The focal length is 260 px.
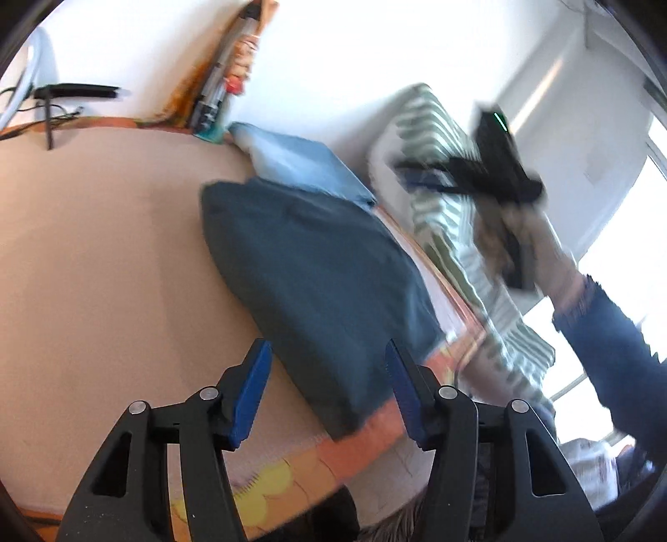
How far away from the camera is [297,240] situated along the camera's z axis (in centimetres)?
26.3

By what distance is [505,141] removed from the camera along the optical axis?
0.192 m

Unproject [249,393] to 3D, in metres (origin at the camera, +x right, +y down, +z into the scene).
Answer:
(-0.029, 0.041, 0.081)

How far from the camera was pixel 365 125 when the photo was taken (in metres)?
0.699

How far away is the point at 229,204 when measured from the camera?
24.7cm

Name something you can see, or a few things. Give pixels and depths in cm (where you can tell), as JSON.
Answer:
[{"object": "striped green-and-white cloth", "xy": [442, 175]}, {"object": "dark teal pants", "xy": [317, 267], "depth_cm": 25.7}, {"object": "peach bedspread", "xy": [104, 259]}]

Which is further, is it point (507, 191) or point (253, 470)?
point (507, 191)

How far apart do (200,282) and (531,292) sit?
34.6 cm

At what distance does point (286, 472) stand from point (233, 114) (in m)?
0.641

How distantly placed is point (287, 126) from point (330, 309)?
1.835 feet

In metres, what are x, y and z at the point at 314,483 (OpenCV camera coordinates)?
(-0.011, 0.146, 0.139)

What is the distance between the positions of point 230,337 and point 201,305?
37 millimetres

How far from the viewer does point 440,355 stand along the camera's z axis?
0.332m

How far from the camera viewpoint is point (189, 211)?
254 mm

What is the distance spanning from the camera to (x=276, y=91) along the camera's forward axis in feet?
1.578

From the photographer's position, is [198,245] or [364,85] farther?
[364,85]

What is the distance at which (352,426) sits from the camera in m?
0.171

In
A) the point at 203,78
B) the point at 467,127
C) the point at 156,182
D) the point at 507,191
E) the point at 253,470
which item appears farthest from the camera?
the point at 467,127
